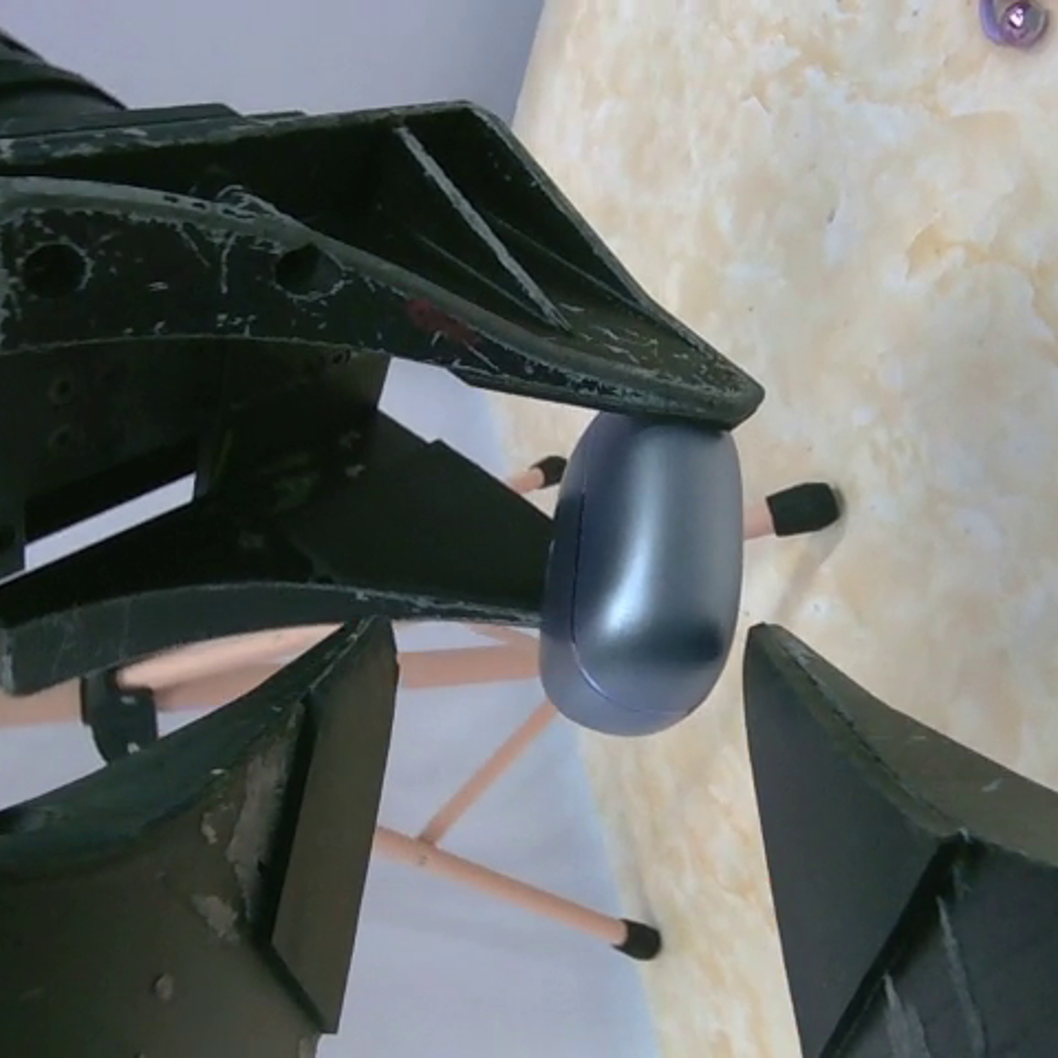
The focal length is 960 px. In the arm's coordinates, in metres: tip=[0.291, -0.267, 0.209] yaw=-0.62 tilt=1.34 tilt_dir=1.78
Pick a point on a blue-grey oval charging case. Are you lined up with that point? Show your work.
Blue-grey oval charging case: pixel (640, 607)
Going straight down, the gripper lands at: (562, 652)
Offset right in the picture ≈ 0.003 m
Offset up in the picture ≈ 0.007 m
Picture right, in the arm's axes = (cos(yaw), sin(yaw)) = (cos(-0.62), sin(-0.62)) = (0.814, -0.581)
Picture up, in the arm's axes = (-sin(yaw), cos(yaw)) = (0.581, 0.814)
Move = offset right * picture right + offset up * picture up = 0.003 * (0.814, -0.581) + 0.007 * (0.581, 0.814) = (0.007, 0.004) m
Target = tip + move = (0.291, -0.267) + (0.007, 0.004) = (0.298, -0.263) m
Distance to move = sqrt(0.007^2 + 0.004^2) = 0.008 m
Lined up (within 0.02 m)? 0.008 < 0.02, so yes
